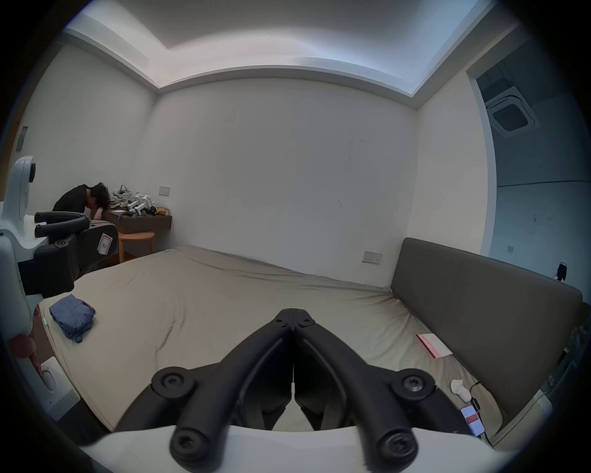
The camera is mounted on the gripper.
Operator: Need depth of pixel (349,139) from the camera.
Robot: 134.3 centimetres.
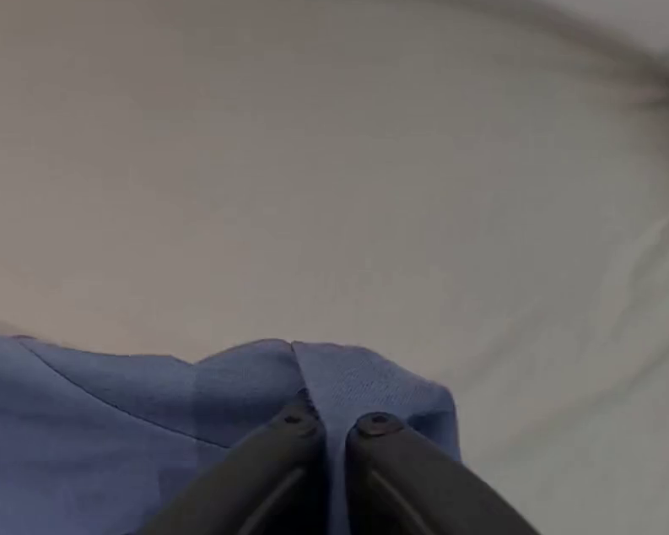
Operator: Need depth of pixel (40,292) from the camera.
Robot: 31.6 centimetres.
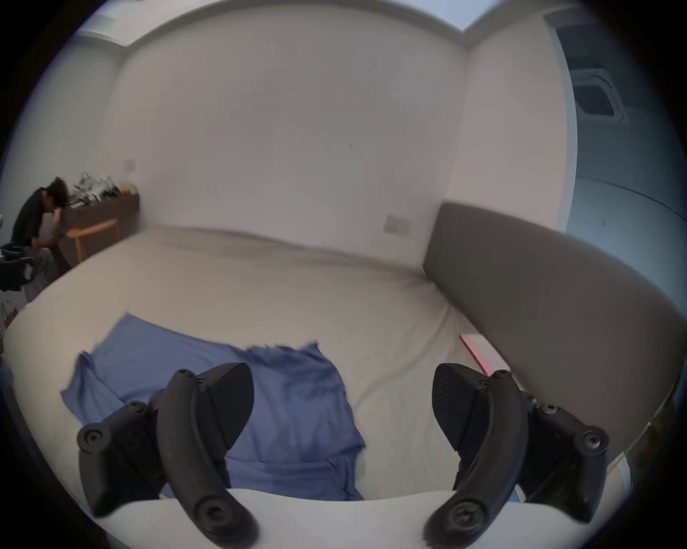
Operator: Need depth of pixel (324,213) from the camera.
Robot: 121.5 centimetres.
